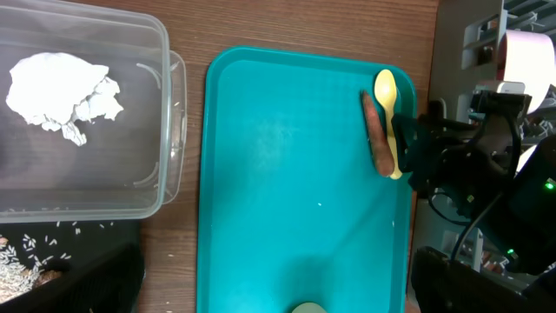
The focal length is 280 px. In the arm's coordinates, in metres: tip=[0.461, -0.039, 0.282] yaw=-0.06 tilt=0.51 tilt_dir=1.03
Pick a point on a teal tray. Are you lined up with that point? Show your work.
Teal tray: at (304, 216)
Spot straight below the gripper: (223, 181)
Offset right in the image ≈ 0.111 m
Offset up in the image ≈ -0.049 m
Image right, in the arm's axes = (cos(yaw), sin(yaw)) = (cos(-0.06), sin(-0.06)) = (0.998, -0.060)
Image up, in the arm's axes = (-sin(yaw), cos(yaw)) = (0.060, 0.998)
Move = offset right · image right + offset up · image up = 0.111 · (0.998, -0.060) + (-0.049) · (0.060, 0.998) = (0.108, -0.056) m
Target = tip + move = (0.461, -0.039) + (0.108, -0.056) = (0.569, -0.095) m
Distance to move = √(0.108² + (-0.056)²) = 0.122 m
Lined up (within 0.02 m)? 0.122 ≥ 0.02, so no
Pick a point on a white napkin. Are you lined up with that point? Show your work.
White napkin: at (64, 90)
Spot straight below the gripper: (223, 181)
Offset right in the image ≈ -0.164 m
Offset up in the image ≈ 0.099 m
Image right, in the arm's axes = (cos(yaw), sin(yaw)) = (cos(-0.06), sin(-0.06)) = (0.998, -0.060)
Image up, in the arm's axes = (-sin(yaw), cos(yaw)) = (0.060, 0.998)
Move = offset right · image right + offset up · image up = -0.164 · (0.998, -0.060) + 0.099 · (0.060, 0.998) = (-0.158, 0.109) m
Target = tip + move = (0.461, -0.039) + (-0.158, 0.109) = (0.303, 0.070) m
Distance to move = √((-0.158)² + 0.109²) = 0.192 m
Lined up (within 0.02 m)? 0.192 ≥ 0.02, so no
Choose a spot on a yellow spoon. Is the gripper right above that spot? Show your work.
Yellow spoon: at (385, 83)
Spot straight below the gripper: (223, 181)
Offset right in the image ≈ 0.226 m
Offset up in the image ≈ 0.140 m
Image right, in the arm's axes = (cos(yaw), sin(yaw)) = (cos(-0.06), sin(-0.06)) = (0.998, -0.060)
Image up, in the arm's axes = (-sin(yaw), cos(yaw)) = (0.060, 0.998)
Move = offset right · image right + offset up · image up = 0.226 · (0.998, -0.060) + 0.140 · (0.060, 0.998) = (0.234, 0.126) m
Target = tip + move = (0.461, -0.039) + (0.234, 0.126) = (0.695, 0.087) m
Distance to move = √(0.234² + 0.126²) = 0.266 m
Lined up (within 0.02 m)? 0.266 ≥ 0.02, so no
